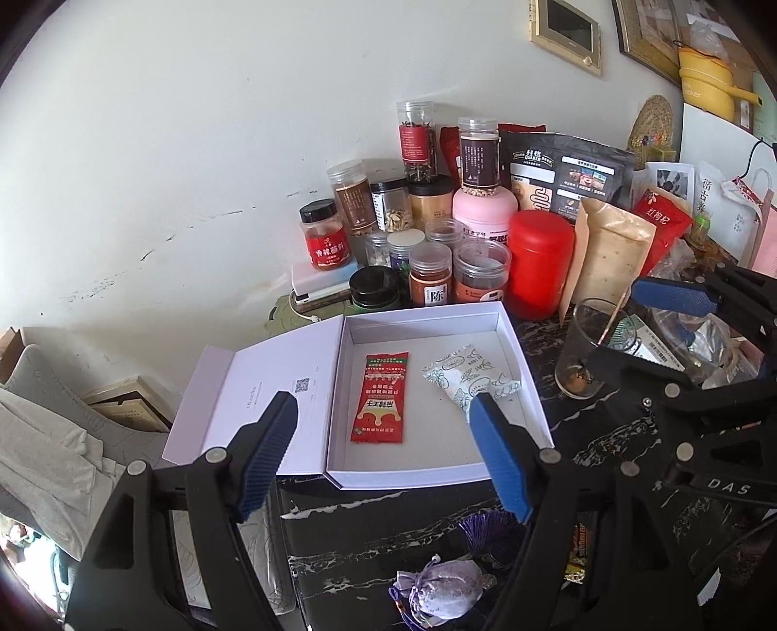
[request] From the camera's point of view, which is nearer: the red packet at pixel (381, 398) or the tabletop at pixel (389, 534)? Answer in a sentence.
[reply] The tabletop is closer to the camera.
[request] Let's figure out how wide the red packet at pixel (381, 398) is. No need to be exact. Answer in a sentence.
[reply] It measures about 2 in.
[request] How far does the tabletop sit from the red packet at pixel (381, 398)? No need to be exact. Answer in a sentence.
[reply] It comes to 7 in.
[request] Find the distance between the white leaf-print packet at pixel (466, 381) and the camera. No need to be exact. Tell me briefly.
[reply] Looks like 13 in.
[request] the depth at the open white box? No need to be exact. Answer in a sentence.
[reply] The camera is 12 in from the open white box.
